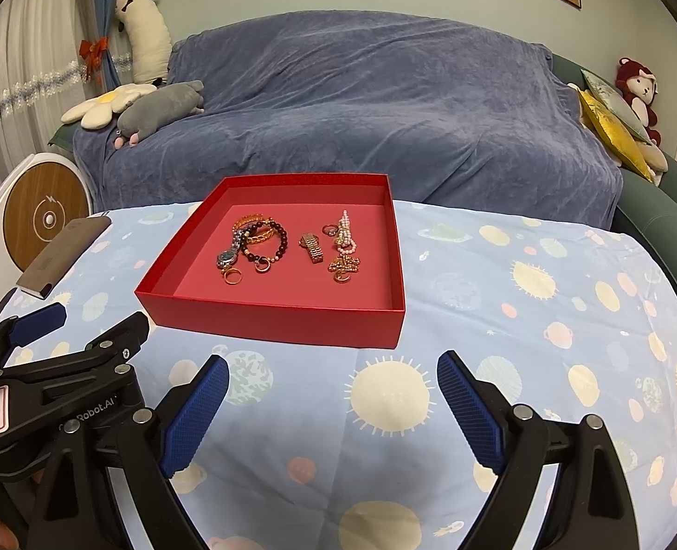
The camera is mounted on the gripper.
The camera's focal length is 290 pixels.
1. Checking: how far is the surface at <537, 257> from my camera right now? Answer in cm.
31.7cm
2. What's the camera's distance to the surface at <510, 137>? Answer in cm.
73.5cm
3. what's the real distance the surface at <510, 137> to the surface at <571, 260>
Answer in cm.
64.5cm
